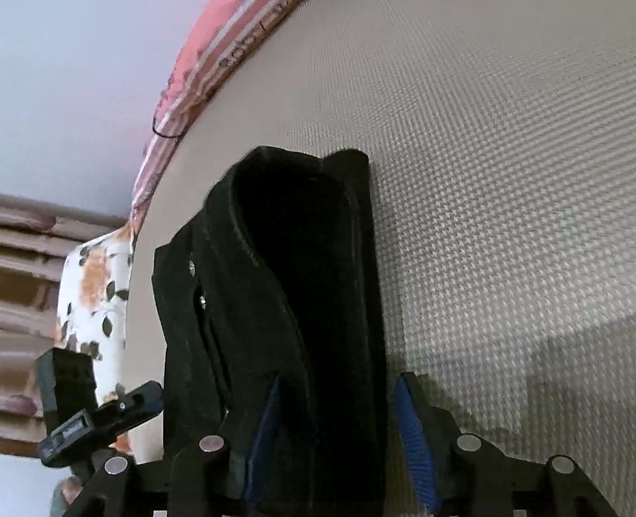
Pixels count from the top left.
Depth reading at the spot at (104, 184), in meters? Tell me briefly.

The depth is 0.899 meters.

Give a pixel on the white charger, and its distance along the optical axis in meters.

No white charger in view, so I can't say.

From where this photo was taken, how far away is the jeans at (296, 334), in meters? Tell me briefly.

The jeans at (296, 334) sits about 0.113 meters away.

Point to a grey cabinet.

There isn't a grey cabinet in this view.

